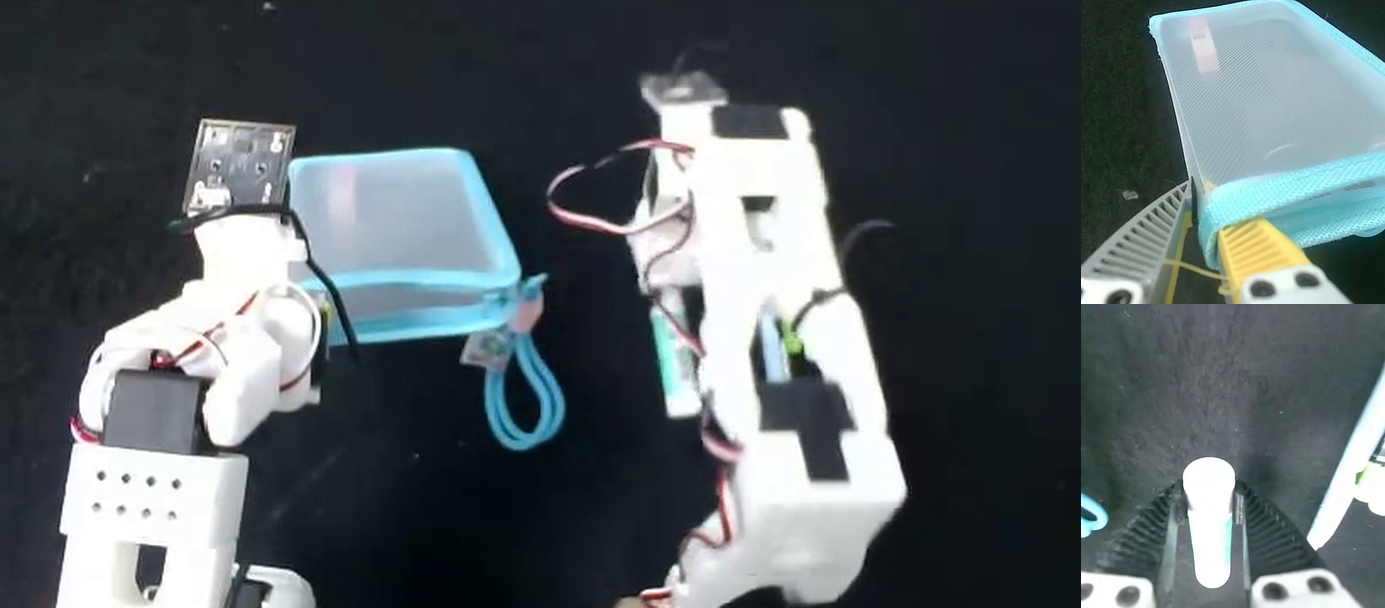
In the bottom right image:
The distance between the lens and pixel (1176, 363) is 13.3 centimeters.
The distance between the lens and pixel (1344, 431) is 14.7 centimeters.
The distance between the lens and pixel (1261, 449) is 15.5 centimeters.
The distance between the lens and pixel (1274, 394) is 13.8 centimeters.
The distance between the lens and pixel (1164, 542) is 9.4 centimeters.
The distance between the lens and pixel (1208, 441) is 15.4 centimeters.
